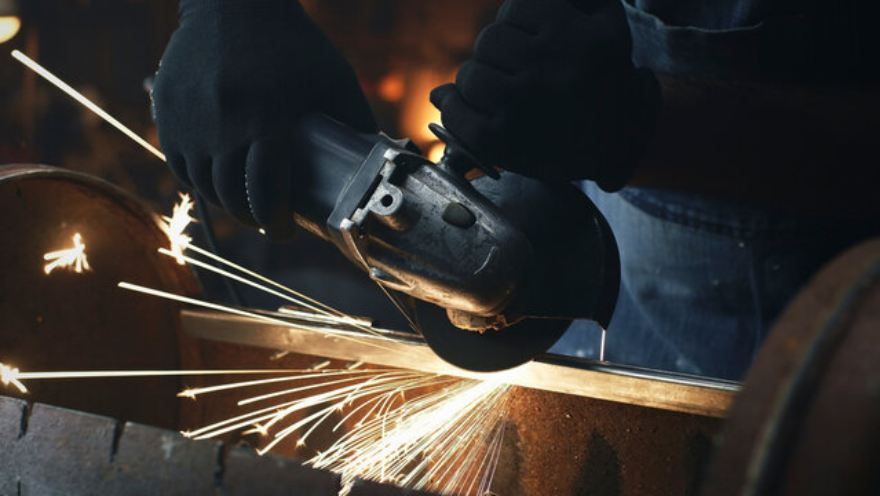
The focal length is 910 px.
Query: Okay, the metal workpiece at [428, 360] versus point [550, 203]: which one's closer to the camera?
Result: point [550, 203]
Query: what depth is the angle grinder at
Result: 47.5 cm
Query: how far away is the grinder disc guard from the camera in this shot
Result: 51.6 cm
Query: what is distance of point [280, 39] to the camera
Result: 54.6 cm
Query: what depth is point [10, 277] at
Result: 60.7 cm
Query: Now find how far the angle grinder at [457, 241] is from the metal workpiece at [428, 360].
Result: 18.7 cm
